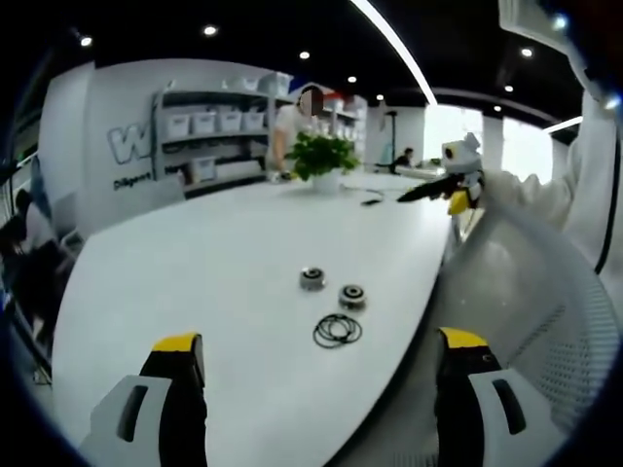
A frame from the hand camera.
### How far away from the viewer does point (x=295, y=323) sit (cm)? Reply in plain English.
26 cm.

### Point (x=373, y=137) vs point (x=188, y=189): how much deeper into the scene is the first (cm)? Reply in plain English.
Around 294 cm deeper.

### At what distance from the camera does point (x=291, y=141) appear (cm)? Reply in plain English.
Approximately 151 cm.

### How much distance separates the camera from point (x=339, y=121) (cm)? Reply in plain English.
That's 378 cm.

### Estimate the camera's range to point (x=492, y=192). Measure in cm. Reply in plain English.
I'd estimate 27 cm.

